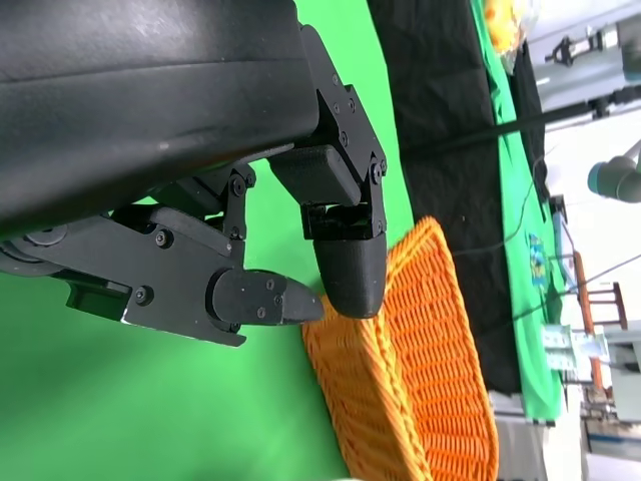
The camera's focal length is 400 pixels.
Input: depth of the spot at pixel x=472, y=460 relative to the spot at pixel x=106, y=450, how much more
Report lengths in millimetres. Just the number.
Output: 229
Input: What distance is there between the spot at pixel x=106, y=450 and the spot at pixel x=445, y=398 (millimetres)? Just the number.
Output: 345
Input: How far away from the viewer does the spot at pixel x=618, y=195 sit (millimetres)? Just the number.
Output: 1238
